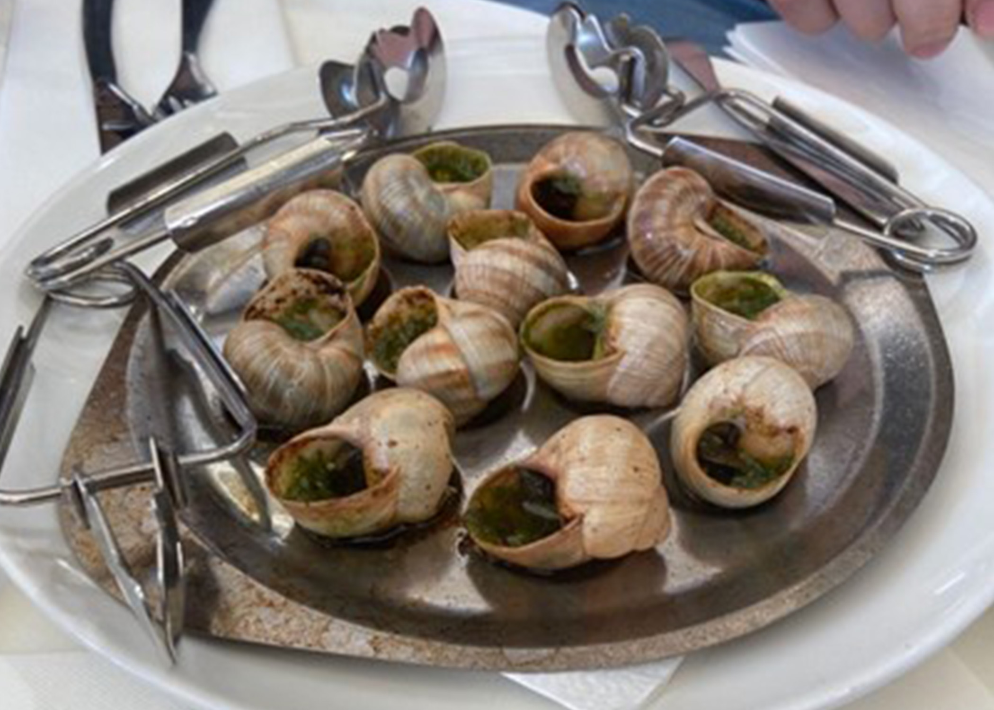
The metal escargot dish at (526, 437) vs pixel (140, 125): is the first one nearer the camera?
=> yes
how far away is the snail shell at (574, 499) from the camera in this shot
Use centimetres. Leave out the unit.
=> 42.0
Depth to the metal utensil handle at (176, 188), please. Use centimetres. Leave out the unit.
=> 53.3
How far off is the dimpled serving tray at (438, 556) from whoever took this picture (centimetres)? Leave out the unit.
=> 43.4
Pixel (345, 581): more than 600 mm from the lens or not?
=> no
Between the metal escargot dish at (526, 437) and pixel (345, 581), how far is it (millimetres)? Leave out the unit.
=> 62
